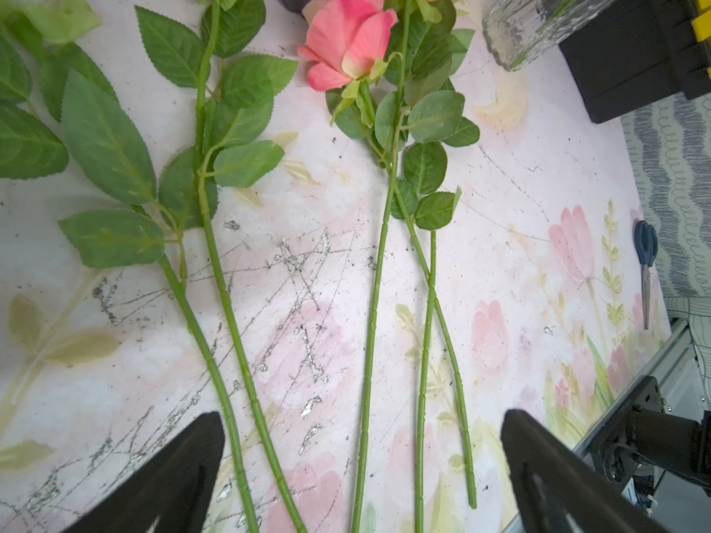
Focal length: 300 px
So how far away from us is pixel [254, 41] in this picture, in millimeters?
221 mm.
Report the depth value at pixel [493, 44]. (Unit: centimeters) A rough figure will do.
35 cm.
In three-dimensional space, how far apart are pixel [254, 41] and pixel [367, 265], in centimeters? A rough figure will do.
18 cm.
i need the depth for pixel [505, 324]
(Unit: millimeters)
321 mm.
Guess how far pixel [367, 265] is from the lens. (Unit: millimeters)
248 mm.
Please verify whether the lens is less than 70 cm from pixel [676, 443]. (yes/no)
Yes.
